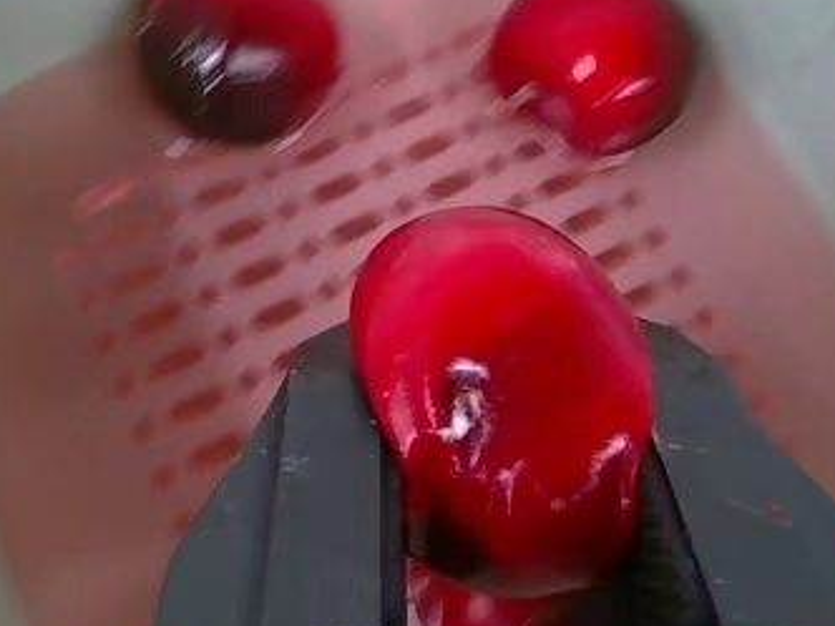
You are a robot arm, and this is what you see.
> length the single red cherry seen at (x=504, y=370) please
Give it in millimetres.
31
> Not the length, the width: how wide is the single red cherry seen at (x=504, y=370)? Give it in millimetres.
20
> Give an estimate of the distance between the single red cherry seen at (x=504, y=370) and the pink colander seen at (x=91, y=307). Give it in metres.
0.100
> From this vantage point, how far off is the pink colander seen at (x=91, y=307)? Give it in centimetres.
15.4
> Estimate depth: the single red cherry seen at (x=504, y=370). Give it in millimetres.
70
